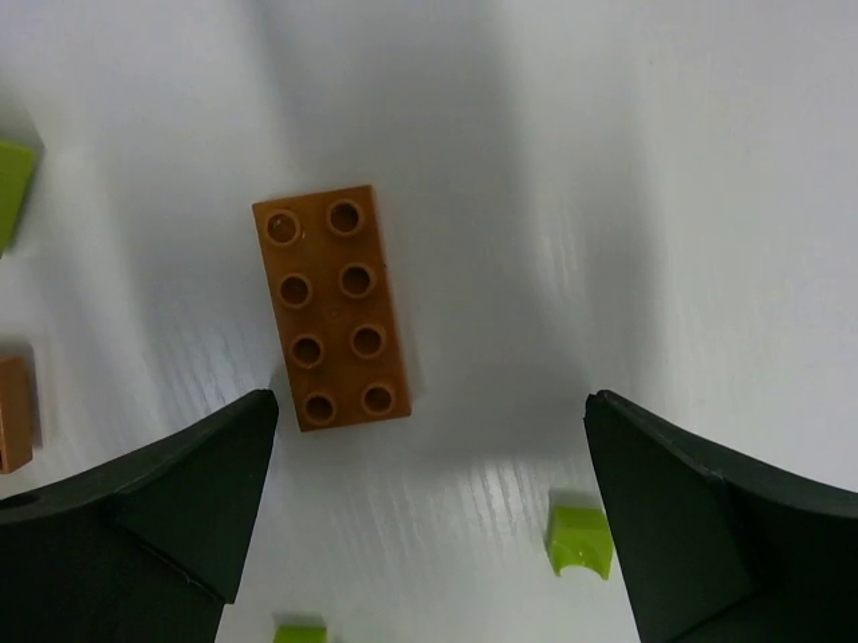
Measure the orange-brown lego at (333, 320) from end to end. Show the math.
Actual size ≈ 6.2 cm
Edges: (312, 195), (352, 424)
Size in pixels = √((352 - 312)² + (424 - 195)²) = 232 px
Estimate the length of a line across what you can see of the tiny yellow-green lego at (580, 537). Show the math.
Actual size ≈ 1.7 cm
Edges: (578, 566), (583, 507)
Size in pixels = √((583 - 578)² + (566 - 507)²) = 59 px
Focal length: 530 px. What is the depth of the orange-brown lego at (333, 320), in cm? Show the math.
Depth = focal length · actual size / size in pixels = 530 · 6.2 / 232 = 14.2 cm
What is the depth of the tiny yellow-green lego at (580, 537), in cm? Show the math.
Depth = focal length · actual size / size in pixels = 530 · 1.7 / 59 = 15.3 cm
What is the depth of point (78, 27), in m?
0.133
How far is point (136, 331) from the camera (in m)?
0.147
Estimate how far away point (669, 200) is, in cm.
14.5
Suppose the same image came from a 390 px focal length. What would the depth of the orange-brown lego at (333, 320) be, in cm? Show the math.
Depth = focal length · actual size / size in pixels = 390 · 6.2 / 232 = 10.4 cm
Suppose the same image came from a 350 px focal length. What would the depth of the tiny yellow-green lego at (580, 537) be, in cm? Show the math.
Depth = focal length · actual size / size in pixels = 350 · 1.7 / 59 = 10.1 cm
